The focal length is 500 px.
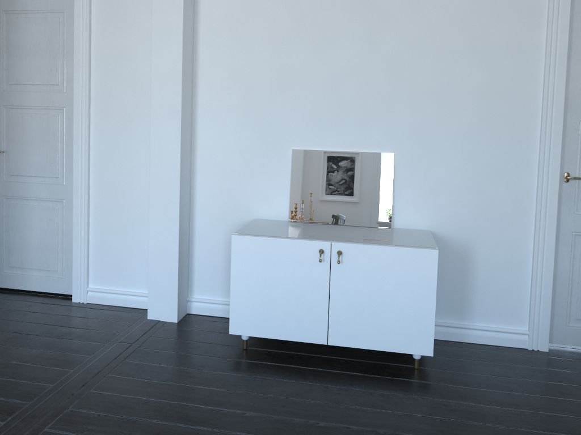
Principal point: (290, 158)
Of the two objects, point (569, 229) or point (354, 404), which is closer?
point (354, 404)

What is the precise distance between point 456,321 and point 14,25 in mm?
3924

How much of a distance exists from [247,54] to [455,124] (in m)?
1.49

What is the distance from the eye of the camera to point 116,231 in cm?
376

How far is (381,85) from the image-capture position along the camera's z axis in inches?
132

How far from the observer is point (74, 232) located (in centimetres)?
379

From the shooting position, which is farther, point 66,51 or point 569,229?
point 66,51

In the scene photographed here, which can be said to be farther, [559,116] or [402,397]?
[559,116]

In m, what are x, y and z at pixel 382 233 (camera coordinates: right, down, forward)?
(1.56, 1.28, 8.45)

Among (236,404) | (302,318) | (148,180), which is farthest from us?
(148,180)

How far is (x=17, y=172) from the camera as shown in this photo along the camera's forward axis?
395 centimetres

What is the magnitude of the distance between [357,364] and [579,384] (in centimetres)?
123

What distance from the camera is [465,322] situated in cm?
333

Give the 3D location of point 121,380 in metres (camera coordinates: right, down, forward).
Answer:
(-0.91, 1.20, 2.68)

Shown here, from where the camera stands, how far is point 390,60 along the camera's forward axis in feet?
10.9

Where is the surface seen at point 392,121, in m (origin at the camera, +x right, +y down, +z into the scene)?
(0.68, -0.25, 3.34)

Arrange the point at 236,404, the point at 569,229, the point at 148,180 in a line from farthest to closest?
the point at 148,180, the point at 569,229, the point at 236,404

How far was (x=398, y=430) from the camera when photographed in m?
2.31

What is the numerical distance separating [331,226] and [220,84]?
16.3 feet

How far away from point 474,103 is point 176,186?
2063 mm

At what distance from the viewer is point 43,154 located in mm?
3896

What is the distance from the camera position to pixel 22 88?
3.91 m

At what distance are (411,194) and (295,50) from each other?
1.25 m
